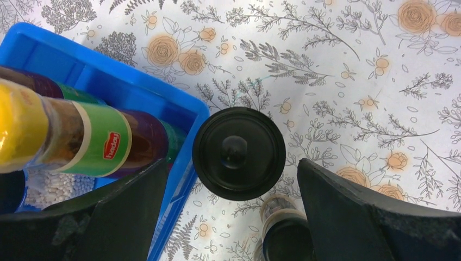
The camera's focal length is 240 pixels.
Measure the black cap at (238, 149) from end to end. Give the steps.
True size ≈ 6.0 cm
Endpoints: (238, 107), (238, 200)
Size in pixels = 200 - 107 = 93 px
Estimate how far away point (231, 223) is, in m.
0.255
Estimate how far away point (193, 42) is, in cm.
28.0
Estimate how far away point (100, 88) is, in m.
0.279
